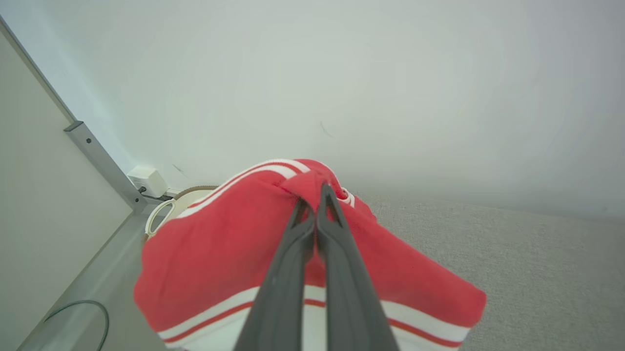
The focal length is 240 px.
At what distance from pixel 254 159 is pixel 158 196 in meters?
0.355

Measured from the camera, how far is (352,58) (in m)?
0.332

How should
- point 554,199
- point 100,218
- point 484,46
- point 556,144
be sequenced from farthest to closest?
1. point 100,218
2. point 554,199
3. point 556,144
4. point 484,46

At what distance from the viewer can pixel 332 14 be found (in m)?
0.306

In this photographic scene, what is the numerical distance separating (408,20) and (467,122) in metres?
0.165

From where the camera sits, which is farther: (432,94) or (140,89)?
(140,89)

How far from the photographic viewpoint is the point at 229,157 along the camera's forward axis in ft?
1.725

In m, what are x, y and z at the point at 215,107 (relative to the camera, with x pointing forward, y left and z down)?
(0.452, 0.179, -0.113)

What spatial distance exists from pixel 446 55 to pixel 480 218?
0.683 feet

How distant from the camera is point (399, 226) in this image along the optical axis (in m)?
0.281

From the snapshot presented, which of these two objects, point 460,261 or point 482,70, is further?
point 482,70

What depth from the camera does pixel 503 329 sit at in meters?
0.186

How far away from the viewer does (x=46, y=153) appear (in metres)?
0.510

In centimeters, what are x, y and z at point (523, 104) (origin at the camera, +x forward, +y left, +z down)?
(30.4, -28.0, -8.2)

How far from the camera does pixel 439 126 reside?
1.166 feet

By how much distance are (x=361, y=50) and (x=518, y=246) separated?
300 mm

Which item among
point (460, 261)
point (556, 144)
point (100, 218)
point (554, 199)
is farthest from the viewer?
point (100, 218)

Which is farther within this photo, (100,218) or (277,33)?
(100,218)

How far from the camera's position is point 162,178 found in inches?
25.97

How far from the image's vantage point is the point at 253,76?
1.279ft

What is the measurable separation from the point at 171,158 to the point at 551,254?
70.4cm

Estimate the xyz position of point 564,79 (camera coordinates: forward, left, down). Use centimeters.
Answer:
(27.4, -30.9, -10.6)

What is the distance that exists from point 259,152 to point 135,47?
11.31 inches
